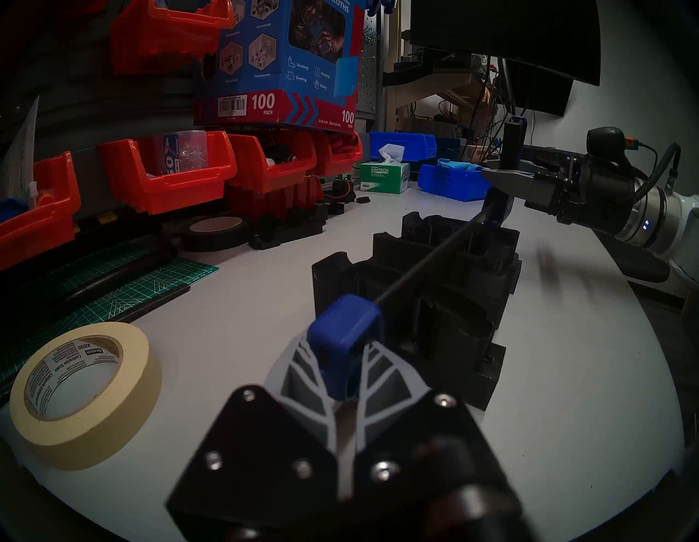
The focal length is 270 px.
Point x=147, y=62 sits 24.1 cm from the camera.
A straight line from point x=420, y=433 to point x=251, y=188 would be 35.1 cm long.
Point x=147, y=62 and point x=245, y=324 are 32.8 cm apart.
Looking at point x=228, y=390 and point x=420, y=433, the one further back is point x=228, y=390.
Taking depth into account, point x=313, y=387 and point x=228, y=390 are 10.4 cm apart.
The distance between the lens and point x=245, y=324 is 22.0 cm.
Point x=274, y=259 appears at a camera distance of 33.7 cm.
